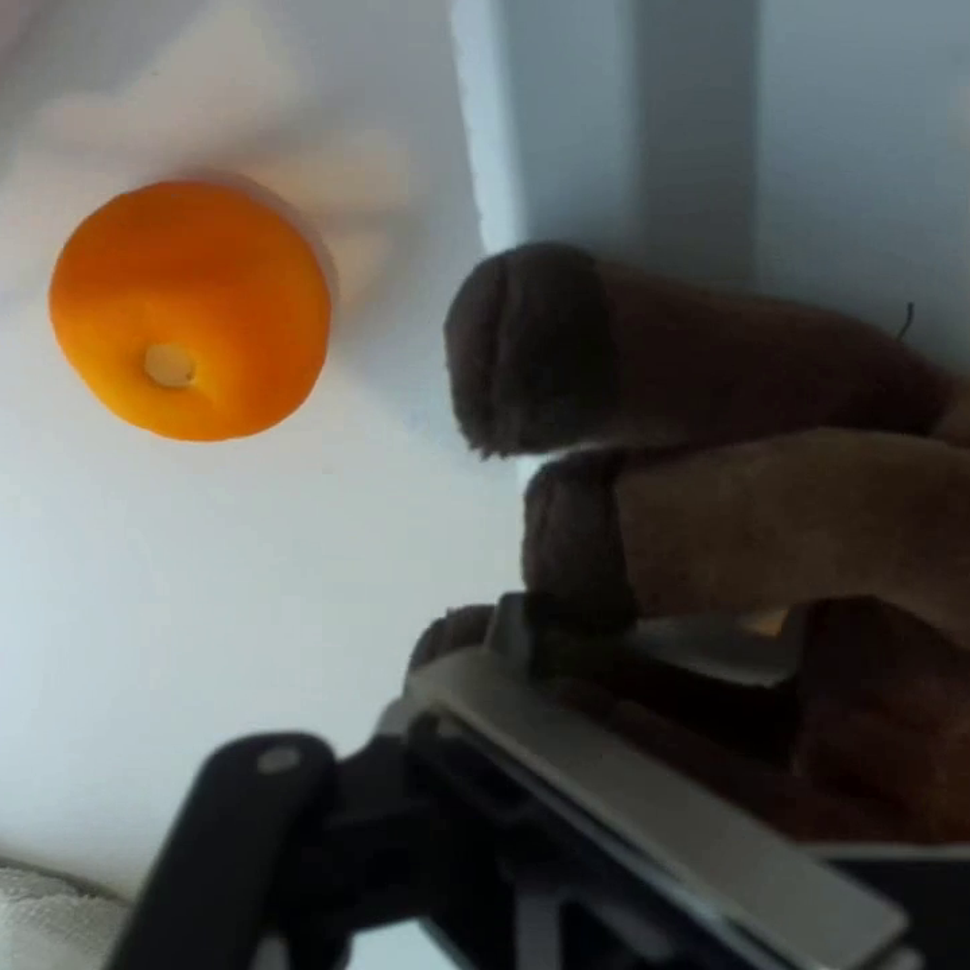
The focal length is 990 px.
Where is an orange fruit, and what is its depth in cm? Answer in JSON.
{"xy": [189, 317], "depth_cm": 27.1}
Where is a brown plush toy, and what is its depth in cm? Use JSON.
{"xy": [865, 524], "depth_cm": 13.6}
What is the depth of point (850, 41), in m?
0.15
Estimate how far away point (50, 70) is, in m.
0.28
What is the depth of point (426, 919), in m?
0.11
